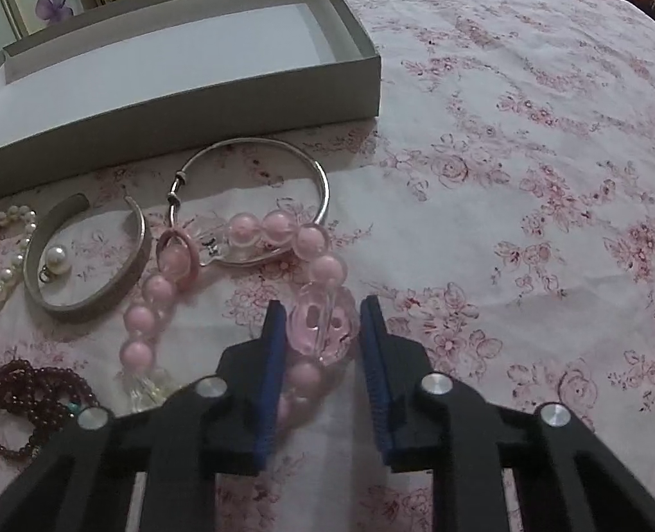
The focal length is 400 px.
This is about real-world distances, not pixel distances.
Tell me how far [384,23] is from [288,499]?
0.980ft

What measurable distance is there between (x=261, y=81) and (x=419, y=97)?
91 millimetres

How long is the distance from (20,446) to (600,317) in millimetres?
225

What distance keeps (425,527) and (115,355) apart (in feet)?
0.386

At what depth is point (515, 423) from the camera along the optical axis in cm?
6.9

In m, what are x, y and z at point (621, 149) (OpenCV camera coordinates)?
(0.169, -0.060, 0.172)

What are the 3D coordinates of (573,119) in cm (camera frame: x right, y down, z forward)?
(14.5, -8.1, 18.6)

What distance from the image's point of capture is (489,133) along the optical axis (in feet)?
0.591

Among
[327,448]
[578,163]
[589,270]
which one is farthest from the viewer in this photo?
[578,163]

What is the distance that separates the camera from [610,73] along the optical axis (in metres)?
0.217

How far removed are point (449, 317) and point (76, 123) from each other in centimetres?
18.1

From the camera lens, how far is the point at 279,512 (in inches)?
3.92

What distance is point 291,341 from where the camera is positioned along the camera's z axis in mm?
125

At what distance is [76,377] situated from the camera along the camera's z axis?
4.73 inches

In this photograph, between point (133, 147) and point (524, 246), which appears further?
point (133, 147)

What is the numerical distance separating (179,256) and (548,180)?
0.164 m

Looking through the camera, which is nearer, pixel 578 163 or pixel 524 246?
pixel 524 246

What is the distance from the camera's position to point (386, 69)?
0.215 meters

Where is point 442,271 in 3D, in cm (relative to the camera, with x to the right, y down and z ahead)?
(4.2, 0.2, 14.0)

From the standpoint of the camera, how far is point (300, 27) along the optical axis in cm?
25.2

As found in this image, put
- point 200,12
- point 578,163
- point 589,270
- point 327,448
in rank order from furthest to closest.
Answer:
1. point 200,12
2. point 578,163
3. point 589,270
4. point 327,448

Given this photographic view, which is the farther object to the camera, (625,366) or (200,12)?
(200,12)

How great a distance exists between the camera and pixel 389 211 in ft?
0.514
